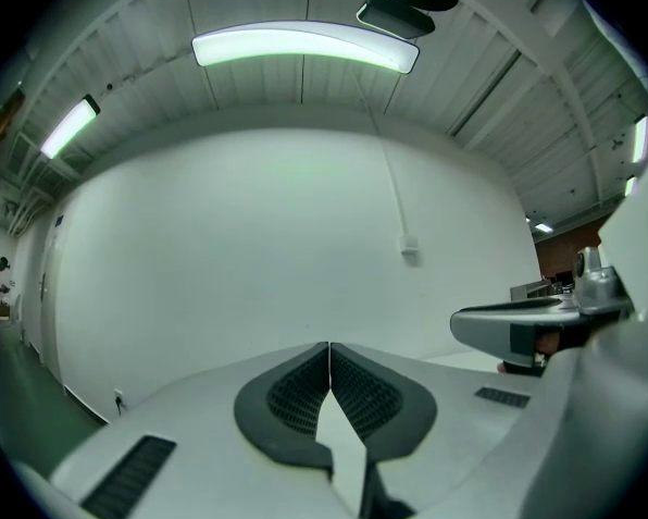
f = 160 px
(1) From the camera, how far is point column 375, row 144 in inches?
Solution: 39.0 inches, roughly.
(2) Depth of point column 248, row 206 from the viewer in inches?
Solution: 29.9 inches or so.
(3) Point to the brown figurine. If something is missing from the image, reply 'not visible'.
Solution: not visible
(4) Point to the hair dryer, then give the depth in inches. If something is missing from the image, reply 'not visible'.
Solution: not visible
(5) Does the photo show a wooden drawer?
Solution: No.
